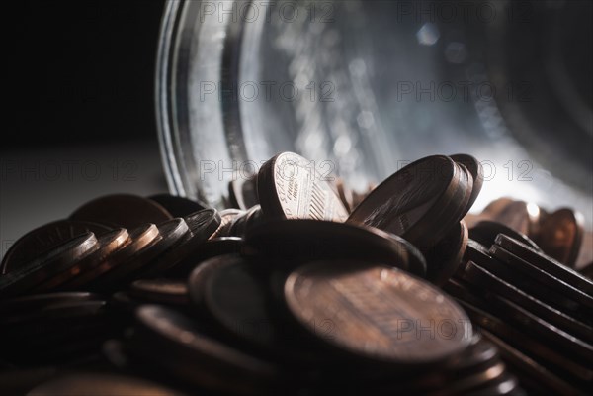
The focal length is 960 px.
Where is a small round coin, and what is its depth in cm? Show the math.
Location: (377, 311)
Opposite edges: (286, 285), (469, 339)
Span in the image = √((469 − 286)² + (339 − 285)²) = 191 px
Actual span ≈ 1.9 cm
Distance = focal length × actual span / span in the image = 960 × 1.9 / 191 = 9.5 cm
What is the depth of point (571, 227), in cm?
14.2
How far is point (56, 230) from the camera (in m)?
0.13
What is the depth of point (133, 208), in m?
0.14
